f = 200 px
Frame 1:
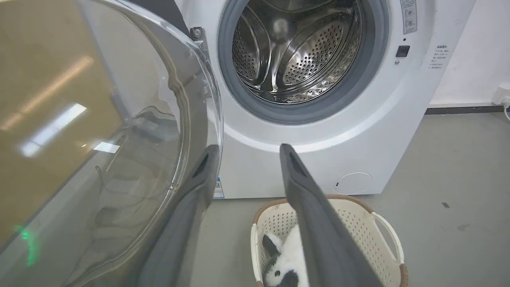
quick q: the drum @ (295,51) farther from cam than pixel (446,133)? nope
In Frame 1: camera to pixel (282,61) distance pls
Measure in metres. Pixel (282,61) sits 0.768 m from the camera.
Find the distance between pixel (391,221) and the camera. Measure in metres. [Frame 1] Pixel (391,221) lies at roughly 0.595 m from the camera.
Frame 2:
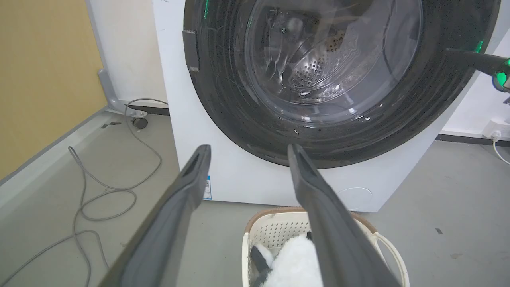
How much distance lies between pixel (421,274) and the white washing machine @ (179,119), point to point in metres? The segment joining pixel (421,274) and the white washing machine @ (179,119) has a length of 0.742 m.
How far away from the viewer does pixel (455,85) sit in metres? From where the picture was taken, pixel (455,85) is about 0.319 m away.
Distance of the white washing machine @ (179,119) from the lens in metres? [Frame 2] The range from the camera to the white washing machine @ (179,119) is 0.434 m.
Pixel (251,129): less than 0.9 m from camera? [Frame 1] yep
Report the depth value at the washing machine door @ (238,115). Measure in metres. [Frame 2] From where the picture was taken, the washing machine door @ (238,115) is about 0.392 m away.
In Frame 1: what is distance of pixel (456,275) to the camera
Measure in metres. The camera sees pixel (456,275) at a depth of 0.458 m.
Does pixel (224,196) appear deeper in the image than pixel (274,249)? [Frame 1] yep
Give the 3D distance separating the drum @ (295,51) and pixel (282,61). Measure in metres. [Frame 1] The segment joining the drum @ (295,51) and pixel (282,61) has a length of 0.061 m.
